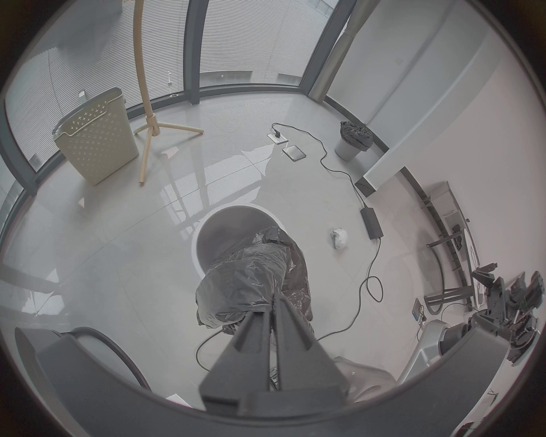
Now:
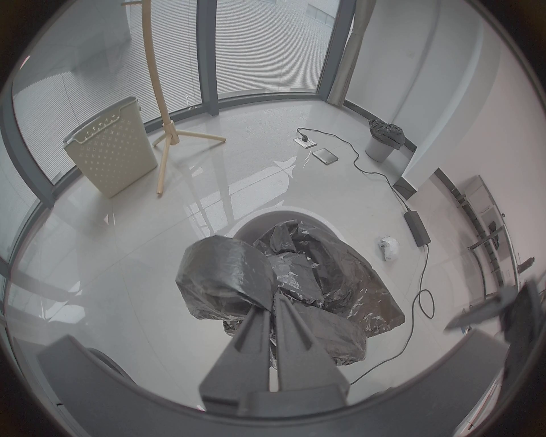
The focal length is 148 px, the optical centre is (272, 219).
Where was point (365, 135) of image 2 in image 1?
[337, 134]
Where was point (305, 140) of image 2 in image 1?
[278, 136]
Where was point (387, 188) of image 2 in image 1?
[349, 186]
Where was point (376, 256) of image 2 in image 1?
[327, 244]
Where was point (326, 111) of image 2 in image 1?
[305, 106]
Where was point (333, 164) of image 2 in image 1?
[300, 161]
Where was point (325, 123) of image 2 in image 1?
[301, 118]
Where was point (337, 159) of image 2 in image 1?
[305, 156]
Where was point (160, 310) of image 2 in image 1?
[145, 284]
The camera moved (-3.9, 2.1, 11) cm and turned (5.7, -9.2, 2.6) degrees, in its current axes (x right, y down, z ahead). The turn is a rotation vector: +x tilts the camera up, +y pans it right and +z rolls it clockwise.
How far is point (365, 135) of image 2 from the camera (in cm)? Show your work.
In image 1: (337, 134)
Lens distortion: too large to triangulate
Depth ≈ 114.6 cm
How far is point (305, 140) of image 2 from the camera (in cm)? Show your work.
In image 1: (278, 136)
Lens distortion: too large to triangulate
Depth ≈ 86.4 cm
